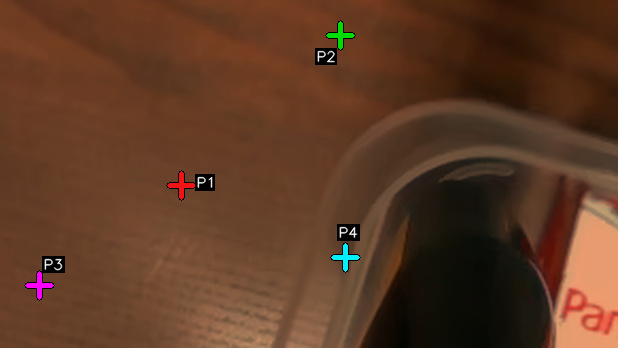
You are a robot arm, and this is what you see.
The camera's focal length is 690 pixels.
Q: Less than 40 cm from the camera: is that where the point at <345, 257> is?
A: Yes.
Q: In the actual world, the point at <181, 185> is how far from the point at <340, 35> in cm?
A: 6.2
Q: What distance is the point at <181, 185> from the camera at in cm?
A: 20.5
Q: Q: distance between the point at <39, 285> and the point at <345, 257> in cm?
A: 9.1
